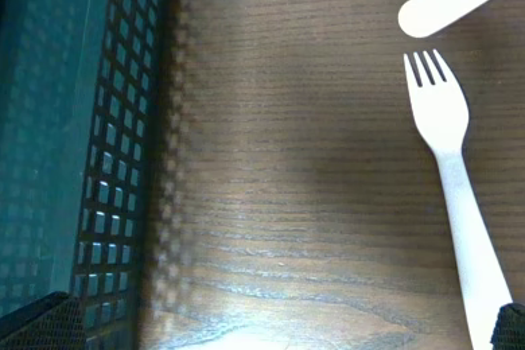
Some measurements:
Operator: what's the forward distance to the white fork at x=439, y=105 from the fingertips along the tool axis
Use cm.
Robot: 13.6 cm in the pointing direction.
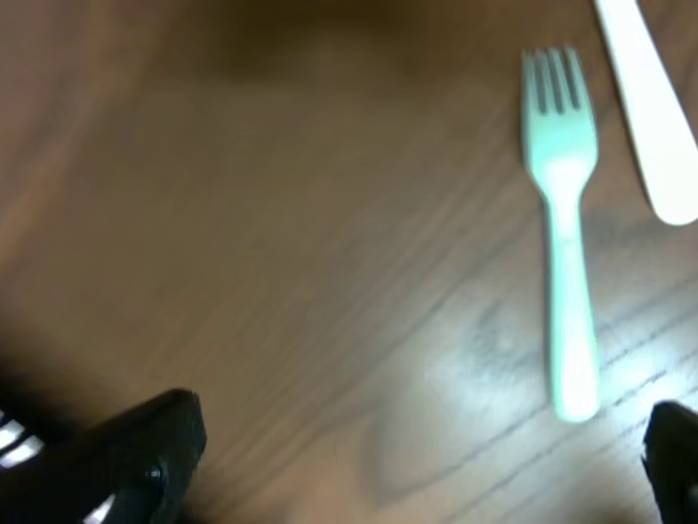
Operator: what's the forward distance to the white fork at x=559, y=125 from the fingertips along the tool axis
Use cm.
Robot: 11.3 cm in the pointing direction.
